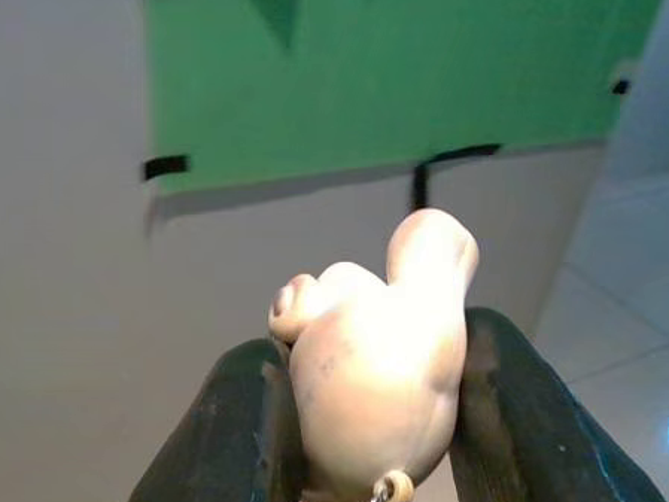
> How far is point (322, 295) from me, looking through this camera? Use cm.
9.1 cm
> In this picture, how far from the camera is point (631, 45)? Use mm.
749 mm
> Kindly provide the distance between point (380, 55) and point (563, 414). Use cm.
54.3 cm
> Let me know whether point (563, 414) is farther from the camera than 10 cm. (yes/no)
No
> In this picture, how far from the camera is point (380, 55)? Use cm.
57.2 cm
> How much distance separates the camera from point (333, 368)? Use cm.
7.7 cm
